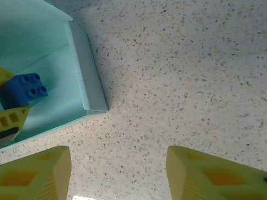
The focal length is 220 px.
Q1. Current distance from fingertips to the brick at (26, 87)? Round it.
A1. 18 centimeters.

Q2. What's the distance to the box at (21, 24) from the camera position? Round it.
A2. 21 centimeters.

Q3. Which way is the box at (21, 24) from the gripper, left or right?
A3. Left.

